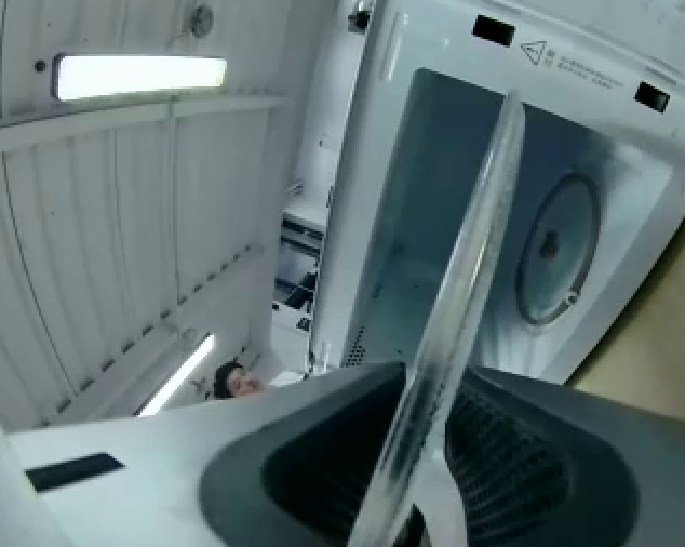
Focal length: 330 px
farther item, point (476, 11) vs the cavity floor located at (554, 243): cavity floor located at (554, 243)
range to point (158, 115) (meters): 1.901
depth margin point (355, 344) over point (364, 199) (meters): 0.130
